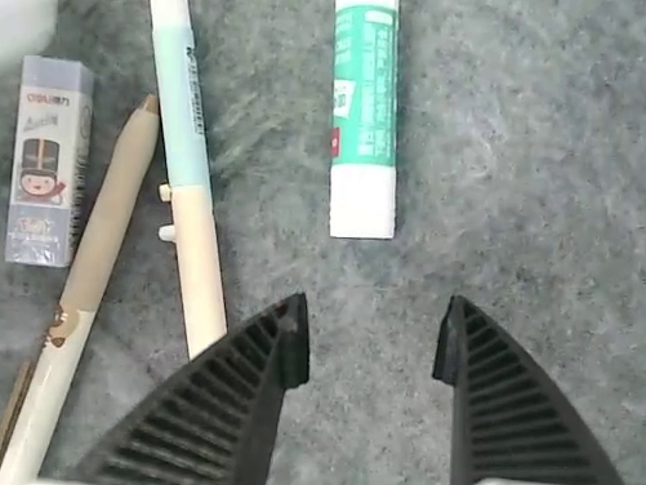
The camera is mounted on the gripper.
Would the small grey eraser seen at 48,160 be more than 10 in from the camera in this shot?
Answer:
no
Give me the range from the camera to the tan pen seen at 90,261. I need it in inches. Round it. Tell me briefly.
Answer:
Looks like 7 in.
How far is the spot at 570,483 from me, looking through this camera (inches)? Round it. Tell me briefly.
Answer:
It's about 3 in away.
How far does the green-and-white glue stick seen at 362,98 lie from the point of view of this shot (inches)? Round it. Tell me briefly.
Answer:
Estimated at 7 in.
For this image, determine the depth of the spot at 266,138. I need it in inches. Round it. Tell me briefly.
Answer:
Depth: 7 in.
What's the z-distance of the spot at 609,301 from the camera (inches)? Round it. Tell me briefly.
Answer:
Close to 8 in.
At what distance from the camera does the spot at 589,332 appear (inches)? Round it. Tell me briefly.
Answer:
Somewhere near 8 in.
